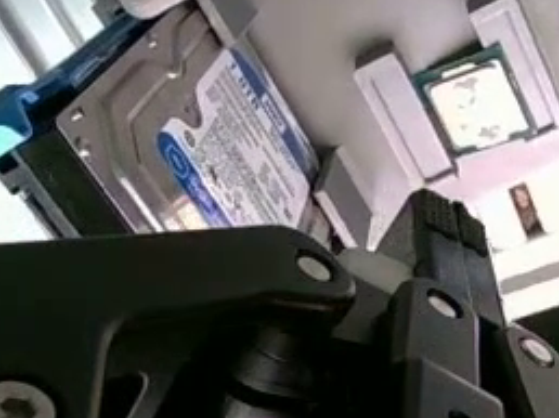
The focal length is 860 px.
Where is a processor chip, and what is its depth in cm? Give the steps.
Position in the image: (475, 100)
Endpoints: (458, 64), (494, 143)
Apparent span = √((494 - 458)² + (143 - 64)²) = 87 px
Physical span ≈ 3.3 cm
Depth = focal length · physical span / apparent span = 860 · 3.3 / 87 = 32.6 cm
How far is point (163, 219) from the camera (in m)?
0.217
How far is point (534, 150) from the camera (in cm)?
34.2
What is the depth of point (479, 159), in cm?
34.6
